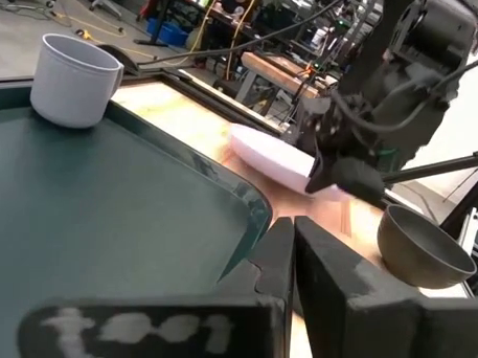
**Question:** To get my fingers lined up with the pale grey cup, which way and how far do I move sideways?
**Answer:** That's 235 mm to the left.

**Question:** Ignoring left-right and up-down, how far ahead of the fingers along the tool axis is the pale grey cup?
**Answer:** I'd say 320 mm.

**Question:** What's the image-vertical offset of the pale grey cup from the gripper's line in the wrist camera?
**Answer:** Looks like 32 mm up.

